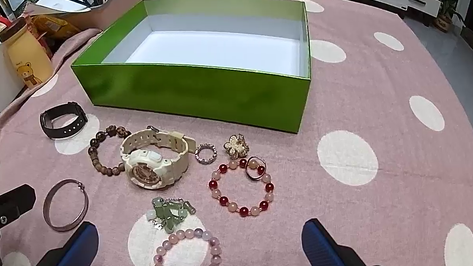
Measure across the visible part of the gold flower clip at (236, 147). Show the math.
Actual size ≈ 2.4 cm
Opposite edges: (230, 136), (242, 158)
Size in pixels = √((242 - 230)² + (158 - 136)²) = 25 px
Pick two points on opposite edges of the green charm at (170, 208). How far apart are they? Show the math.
Actual size ≈ 3.1 cm
Opposite edges: (156, 221), (181, 199)
Size in pixels = √((181 - 156)² + (221 - 199)²) = 33 px
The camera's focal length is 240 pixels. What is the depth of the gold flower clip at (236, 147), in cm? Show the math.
Distance = focal length · actual size / size in pixels = 240 · 2.4 / 25 = 23.0 cm
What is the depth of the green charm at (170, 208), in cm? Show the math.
Distance = focal length · actual size / size in pixels = 240 · 3.1 / 33 = 22.5 cm
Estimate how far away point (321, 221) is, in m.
0.191
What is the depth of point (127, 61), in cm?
36.9
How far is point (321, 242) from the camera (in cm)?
8.9
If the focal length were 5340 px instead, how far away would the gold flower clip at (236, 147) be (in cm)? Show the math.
Distance = focal length · actual size / size in pixels = 5340 · 2.4 / 25 = 512.6 cm
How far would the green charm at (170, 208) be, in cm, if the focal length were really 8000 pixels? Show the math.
Distance = focal length · actual size / size in pixels = 8000 · 3.1 / 33 = 751.5 cm
